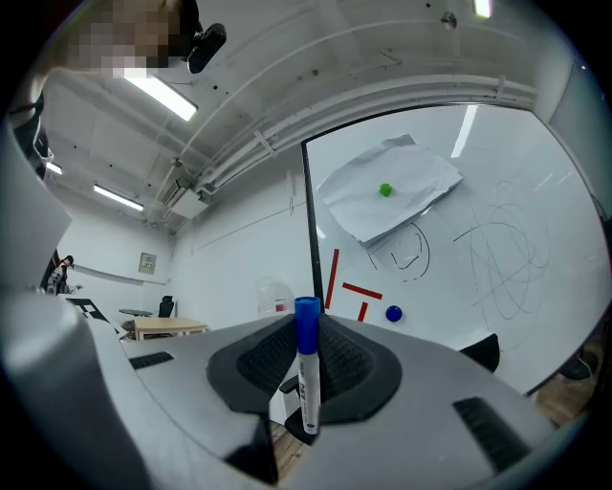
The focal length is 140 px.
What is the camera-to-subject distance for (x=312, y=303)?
103 mm

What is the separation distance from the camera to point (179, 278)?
271.3 cm

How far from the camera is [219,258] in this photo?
6.757ft

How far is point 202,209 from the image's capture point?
103.32 inches

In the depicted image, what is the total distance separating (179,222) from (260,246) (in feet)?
11.506

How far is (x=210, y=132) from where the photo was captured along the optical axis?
65.87 inches

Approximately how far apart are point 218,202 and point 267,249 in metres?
1.901

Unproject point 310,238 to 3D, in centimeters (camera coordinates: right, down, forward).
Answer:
(0.6, -1.1, 35.2)

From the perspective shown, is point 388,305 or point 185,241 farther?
point 185,241

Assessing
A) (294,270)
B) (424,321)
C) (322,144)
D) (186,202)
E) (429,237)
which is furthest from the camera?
(186,202)

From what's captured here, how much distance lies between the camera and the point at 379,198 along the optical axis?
0.301 metres

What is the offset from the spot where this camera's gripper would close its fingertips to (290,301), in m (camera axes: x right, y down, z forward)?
(-0.154, 0.489, 1.164)

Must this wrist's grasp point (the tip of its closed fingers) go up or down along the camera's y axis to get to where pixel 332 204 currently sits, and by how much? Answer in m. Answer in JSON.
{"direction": "up", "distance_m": 0.149}

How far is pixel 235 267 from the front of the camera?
181.1 cm

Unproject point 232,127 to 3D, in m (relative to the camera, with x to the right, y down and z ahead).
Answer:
(-1.129, -1.743, 1.685)

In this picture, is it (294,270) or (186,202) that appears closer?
(294,270)

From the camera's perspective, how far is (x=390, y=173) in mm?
301

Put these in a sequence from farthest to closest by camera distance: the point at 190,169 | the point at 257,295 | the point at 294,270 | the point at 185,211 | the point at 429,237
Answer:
the point at 185,211 > the point at 190,169 > the point at 294,270 > the point at 257,295 > the point at 429,237

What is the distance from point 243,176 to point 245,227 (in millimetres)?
1161

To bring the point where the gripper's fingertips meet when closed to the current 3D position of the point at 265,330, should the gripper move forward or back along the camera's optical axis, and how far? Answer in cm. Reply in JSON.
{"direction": "back", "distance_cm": 3.0}

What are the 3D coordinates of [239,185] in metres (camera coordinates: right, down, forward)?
(-1.250, -1.066, 2.397)

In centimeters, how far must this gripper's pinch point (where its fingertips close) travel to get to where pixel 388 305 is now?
21.6

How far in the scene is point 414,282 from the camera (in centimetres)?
22.8

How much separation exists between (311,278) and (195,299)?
235.9 centimetres

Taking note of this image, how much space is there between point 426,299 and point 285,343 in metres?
0.264

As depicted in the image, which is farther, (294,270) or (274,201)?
(274,201)

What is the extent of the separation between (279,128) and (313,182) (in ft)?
4.566
